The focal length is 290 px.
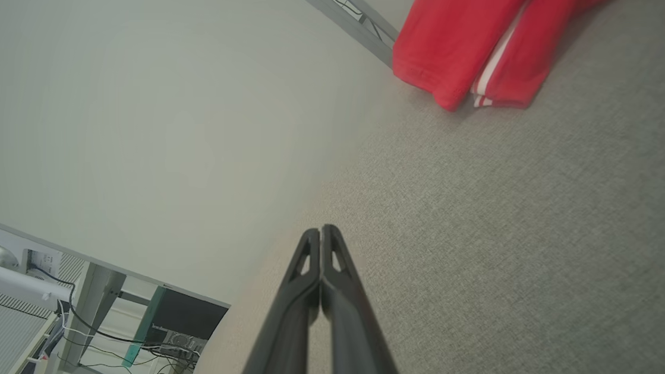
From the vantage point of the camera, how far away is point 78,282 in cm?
98.7

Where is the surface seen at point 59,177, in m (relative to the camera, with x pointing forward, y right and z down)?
(0.766, -0.756, -0.029)

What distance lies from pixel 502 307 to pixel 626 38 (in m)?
0.184

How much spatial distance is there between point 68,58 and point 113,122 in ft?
0.528

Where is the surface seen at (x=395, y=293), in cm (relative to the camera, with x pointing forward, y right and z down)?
(23.0, 5.0, 8.5)

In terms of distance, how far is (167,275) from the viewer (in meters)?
0.966

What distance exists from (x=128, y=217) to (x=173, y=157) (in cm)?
25.6

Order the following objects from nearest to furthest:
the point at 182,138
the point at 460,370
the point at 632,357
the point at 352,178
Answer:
the point at 632,357 → the point at 460,370 → the point at 352,178 → the point at 182,138

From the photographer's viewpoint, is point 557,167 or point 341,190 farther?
point 341,190

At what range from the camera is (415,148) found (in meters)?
0.308

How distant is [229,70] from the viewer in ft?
2.359

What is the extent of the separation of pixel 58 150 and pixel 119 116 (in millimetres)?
201

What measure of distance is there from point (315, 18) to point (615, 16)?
1.980 ft

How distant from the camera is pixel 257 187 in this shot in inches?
33.88

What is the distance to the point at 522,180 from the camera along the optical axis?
195mm

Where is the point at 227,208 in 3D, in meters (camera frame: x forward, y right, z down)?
(0.881, -0.320, 0.064)

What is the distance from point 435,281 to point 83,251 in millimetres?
1109

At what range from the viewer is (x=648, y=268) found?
0.125 metres

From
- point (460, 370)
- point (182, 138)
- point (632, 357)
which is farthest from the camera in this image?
point (182, 138)

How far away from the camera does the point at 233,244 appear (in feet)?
3.084

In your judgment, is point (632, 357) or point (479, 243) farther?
point (479, 243)

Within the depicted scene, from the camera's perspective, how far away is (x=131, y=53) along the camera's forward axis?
2.193 ft
